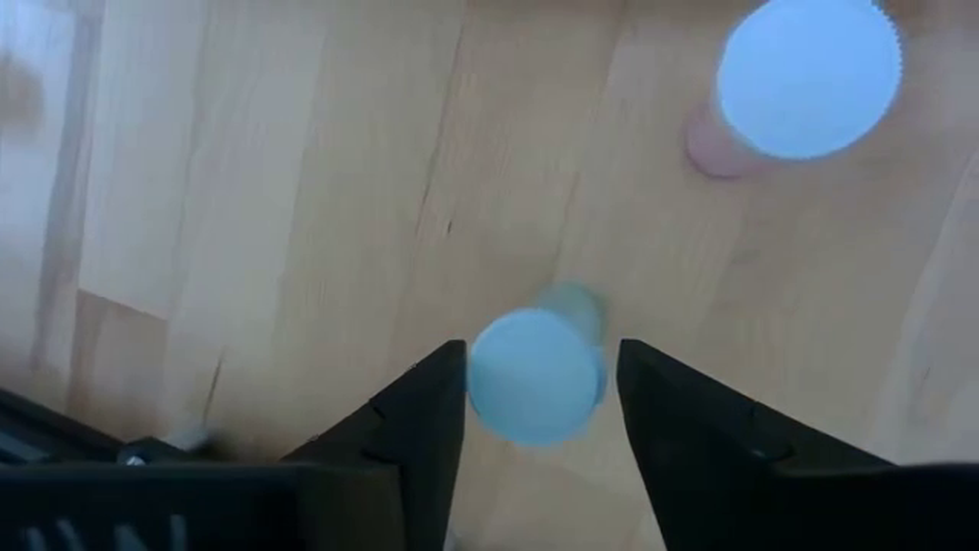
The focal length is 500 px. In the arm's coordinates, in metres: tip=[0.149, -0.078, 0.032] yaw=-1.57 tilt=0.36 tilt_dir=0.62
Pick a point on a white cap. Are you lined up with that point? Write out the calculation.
White cap: pixel (811, 61)
Where the gripper would land: (539, 366)
Error right in the image ≈ 0.045 m
Error up in the image ≈ 0.054 m
Image right, in the arm's axes = (cos(yaw), sin(yaw)) = (cos(-1.57), sin(-1.57)) = (0.001, -1.000)
Image up, in the arm's axes = (-sin(yaw), cos(yaw)) = (1.000, 0.001)
Move = error right × image right + error up × image up = 0.045 × (0.001, -1.000) + 0.054 × (1.000, 0.001) = (0.054, -0.045) m
Target = tip + move = (0.149, -0.078) + (0.054, -0.045) = (0.203, -0.123) m
Distance to move = √(0.054² + (-0.045)²) = 0.070 m
Lined up (within 0.02 m)? 0.070 ≥ 0.02, so no
